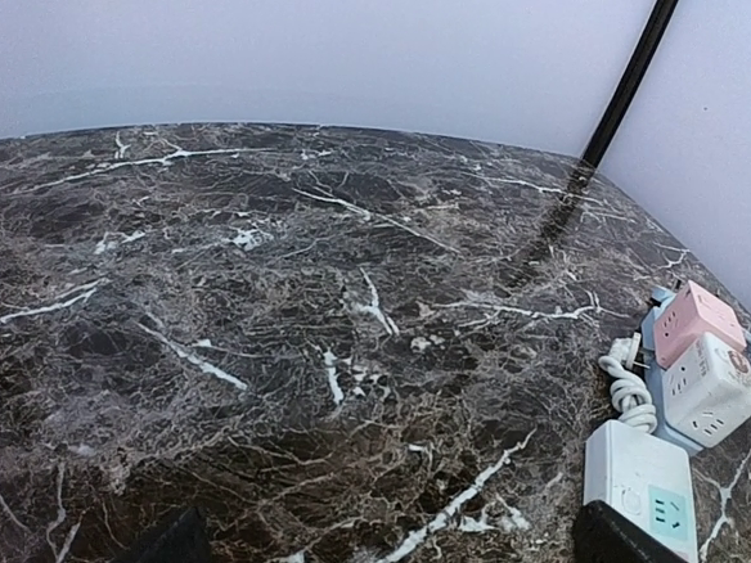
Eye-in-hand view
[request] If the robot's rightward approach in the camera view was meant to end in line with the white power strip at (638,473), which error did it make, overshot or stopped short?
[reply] stopped short
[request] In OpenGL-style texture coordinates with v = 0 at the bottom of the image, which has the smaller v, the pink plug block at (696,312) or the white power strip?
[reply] the white power strip
